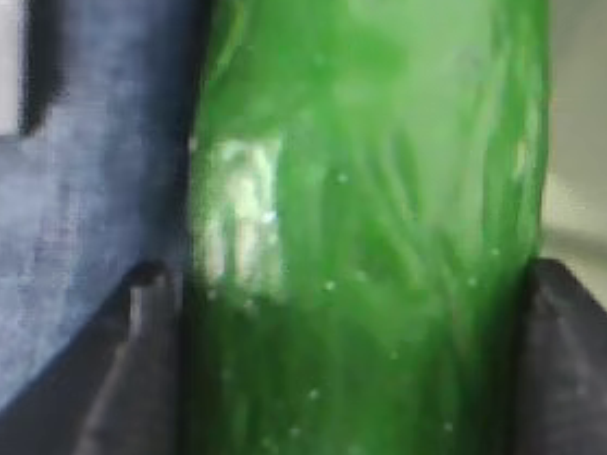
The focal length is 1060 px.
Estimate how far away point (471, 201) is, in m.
0.10
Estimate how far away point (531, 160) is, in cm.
11.0
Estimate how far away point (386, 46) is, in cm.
10.2
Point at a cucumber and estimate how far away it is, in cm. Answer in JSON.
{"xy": [364, 205], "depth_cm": 10.2}
